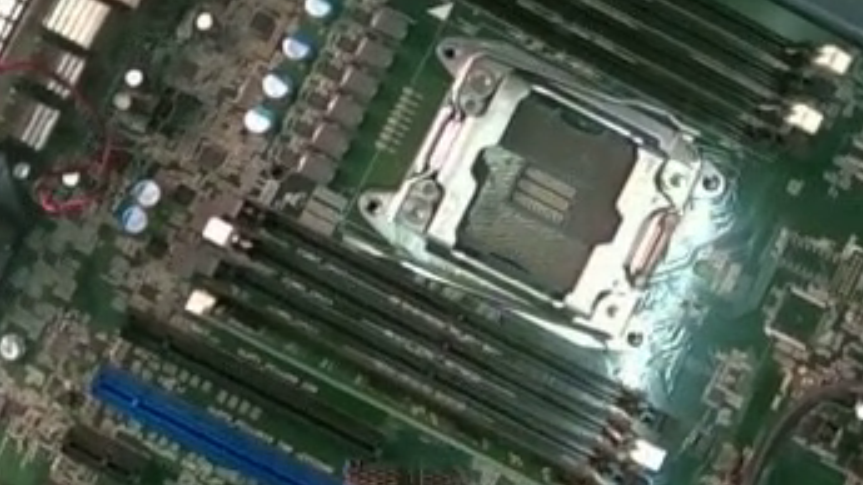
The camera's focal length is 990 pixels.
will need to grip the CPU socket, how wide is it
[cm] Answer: 8.5
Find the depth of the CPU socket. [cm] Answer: 32.0
